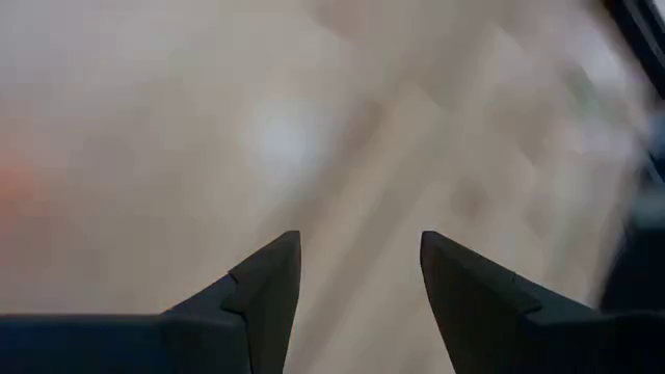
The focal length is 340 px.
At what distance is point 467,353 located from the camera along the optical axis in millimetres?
77

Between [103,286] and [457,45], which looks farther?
[457,45]

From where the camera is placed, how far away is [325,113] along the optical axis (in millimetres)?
269

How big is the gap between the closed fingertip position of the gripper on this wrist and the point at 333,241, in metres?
0.159

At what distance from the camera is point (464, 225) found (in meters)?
0.332

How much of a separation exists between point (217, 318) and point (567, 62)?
0.524m

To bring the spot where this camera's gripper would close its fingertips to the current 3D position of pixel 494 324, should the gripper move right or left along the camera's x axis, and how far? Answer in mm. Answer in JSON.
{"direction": "right", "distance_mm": 22}

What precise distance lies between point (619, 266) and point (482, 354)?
53.3cm

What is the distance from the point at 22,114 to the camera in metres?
0.185

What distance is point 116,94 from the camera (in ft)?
0.674

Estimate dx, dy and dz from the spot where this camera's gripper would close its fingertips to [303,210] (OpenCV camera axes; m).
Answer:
(-0.034, -0.003, 0.148)

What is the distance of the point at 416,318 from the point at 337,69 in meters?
0.227

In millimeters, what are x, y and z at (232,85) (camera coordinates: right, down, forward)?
(-73, -74, 237)

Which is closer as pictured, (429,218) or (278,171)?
(278,171)

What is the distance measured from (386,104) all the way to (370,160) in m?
0.053

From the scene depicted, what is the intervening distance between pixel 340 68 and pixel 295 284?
222mm

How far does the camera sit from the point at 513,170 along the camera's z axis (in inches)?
14.54

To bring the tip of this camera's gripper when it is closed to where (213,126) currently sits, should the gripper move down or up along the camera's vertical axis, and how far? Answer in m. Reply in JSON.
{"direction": "up", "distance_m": 0.063}

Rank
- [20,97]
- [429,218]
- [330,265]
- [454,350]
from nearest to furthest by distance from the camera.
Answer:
[454,350]
[20,97]
[330,265]
[429,218]

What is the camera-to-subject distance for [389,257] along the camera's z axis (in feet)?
0.951

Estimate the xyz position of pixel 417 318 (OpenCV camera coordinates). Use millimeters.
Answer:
(74, 115, 301)

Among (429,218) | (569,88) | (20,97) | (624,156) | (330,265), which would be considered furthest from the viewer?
(624,156)

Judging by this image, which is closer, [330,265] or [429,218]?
[330,265]

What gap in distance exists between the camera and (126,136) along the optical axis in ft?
0.678

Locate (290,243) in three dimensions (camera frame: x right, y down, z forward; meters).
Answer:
(-0.012, 0.015, 0.093)

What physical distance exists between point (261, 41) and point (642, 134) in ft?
1.913

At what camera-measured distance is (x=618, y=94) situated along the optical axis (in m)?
0.481
